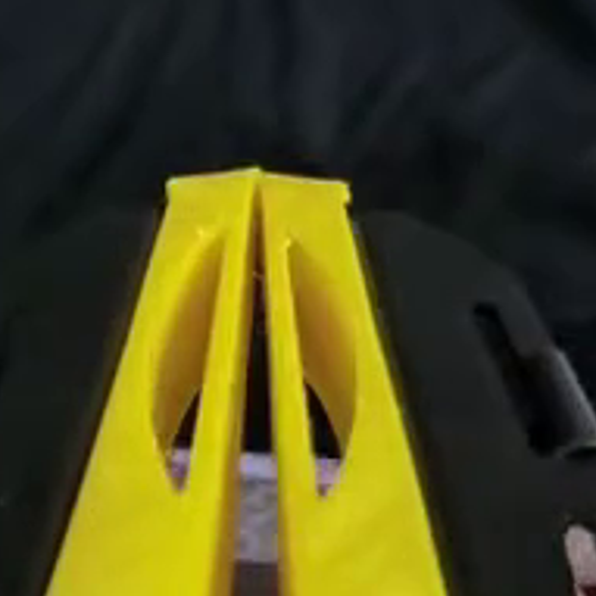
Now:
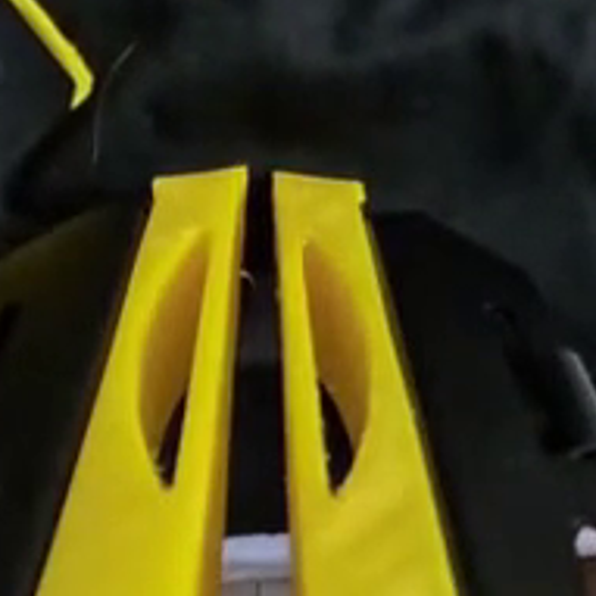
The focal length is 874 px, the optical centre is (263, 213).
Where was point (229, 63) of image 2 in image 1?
[272, 148]
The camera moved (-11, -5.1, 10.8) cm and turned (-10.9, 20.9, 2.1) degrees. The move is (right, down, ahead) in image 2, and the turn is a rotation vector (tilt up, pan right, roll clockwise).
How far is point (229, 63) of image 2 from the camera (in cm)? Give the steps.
Same point in image 1: (272, 148)
Lens distortion: small
Without the rotation = (272, 148) rotated by (10.9, -20.9, -2.1) degrees = (-73, -30)
Shift in x = -73 − 229 = -302 px
Pixels from centre = -73 − 263 = -336 px
Depth = (focal length × move right − pixels from centre × move ahead) ÷ shift = (874 × (-11) − (-336) × 10.8) ÷ (-302) = (-9614 − (-3628.8)) ÷ (-302) = -5985.2 ÷ (-302) = 19.8 cm
